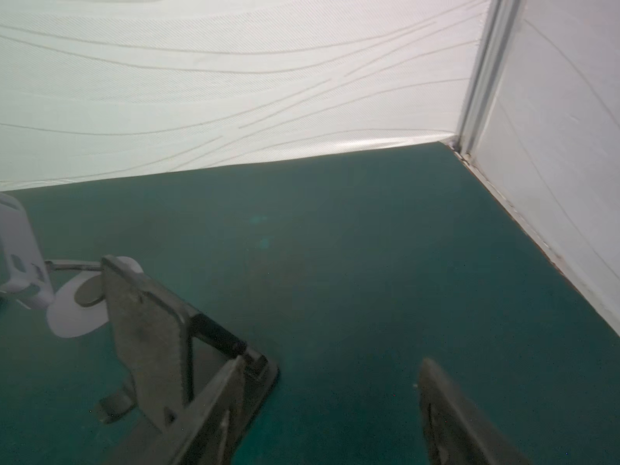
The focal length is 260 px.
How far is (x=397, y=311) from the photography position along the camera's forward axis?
0.236 m

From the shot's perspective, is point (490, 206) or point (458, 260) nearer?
point (458, 260)

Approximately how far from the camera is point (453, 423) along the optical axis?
2.66 inches

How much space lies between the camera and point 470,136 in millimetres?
410

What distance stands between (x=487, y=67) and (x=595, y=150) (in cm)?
18.2

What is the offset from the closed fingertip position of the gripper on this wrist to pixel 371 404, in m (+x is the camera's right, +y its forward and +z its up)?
(0.039, 0.096, -0.070)

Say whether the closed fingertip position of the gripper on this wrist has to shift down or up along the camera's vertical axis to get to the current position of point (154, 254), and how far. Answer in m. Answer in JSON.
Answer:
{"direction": "up", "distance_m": 0.024}

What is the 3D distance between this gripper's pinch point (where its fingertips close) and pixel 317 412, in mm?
122

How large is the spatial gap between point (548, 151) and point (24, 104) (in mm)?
678

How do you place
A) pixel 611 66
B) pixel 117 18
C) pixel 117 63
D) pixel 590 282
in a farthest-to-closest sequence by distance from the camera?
pixel 117 63, pixel 117 18, pixel 590 282, pixel 611 66

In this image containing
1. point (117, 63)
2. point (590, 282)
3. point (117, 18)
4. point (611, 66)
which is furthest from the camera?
point (117, 63)

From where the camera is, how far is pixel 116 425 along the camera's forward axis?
20.6 centimetres

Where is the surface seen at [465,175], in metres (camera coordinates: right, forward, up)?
(0.226, 0.360, 0.078)

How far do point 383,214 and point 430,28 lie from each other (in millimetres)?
246

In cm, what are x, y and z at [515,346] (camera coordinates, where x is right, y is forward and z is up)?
(16.9, 20.3, -8.7)

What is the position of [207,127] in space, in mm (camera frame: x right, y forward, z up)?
(-156, 411, 152)

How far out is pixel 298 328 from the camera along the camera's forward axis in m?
0.237

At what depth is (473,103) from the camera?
15.07 inches

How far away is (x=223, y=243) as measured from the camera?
0.318m

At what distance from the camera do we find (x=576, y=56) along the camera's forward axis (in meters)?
0.243

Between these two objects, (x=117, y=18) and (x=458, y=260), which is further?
(x=117, y=18)

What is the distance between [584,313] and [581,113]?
19.2cm

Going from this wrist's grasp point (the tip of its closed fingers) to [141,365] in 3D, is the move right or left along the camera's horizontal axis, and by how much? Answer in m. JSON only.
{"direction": "left", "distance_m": 0.092}

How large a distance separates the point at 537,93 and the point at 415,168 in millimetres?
162

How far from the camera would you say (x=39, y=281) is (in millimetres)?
230

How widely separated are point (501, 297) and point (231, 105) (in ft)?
1.329

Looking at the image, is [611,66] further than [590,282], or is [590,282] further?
[590,282]
